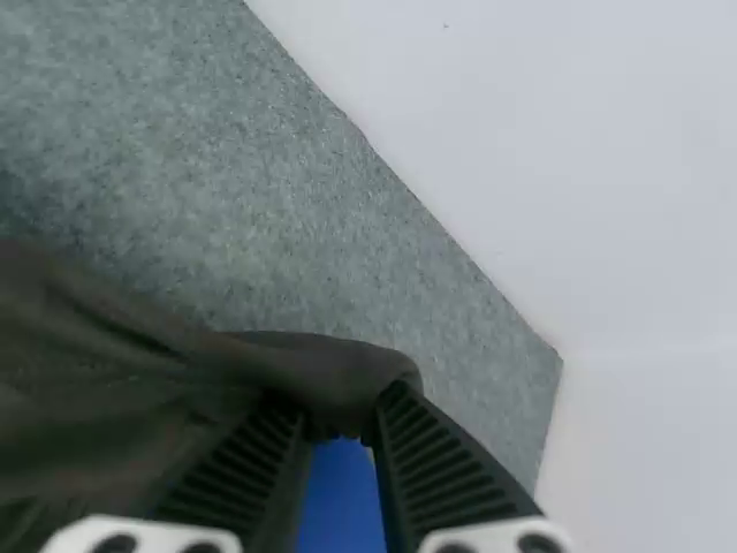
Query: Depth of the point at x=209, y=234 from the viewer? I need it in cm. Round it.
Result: About 37 centimetres
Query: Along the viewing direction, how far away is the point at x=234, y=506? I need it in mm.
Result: About 81 millimetres
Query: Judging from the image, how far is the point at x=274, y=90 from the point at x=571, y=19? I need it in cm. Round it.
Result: About 23 centimetres
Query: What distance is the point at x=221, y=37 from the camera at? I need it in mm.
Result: About 404 millimetres
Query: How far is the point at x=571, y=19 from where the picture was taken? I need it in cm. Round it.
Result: About 35 centimetres
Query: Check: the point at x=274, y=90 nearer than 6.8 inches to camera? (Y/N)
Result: N
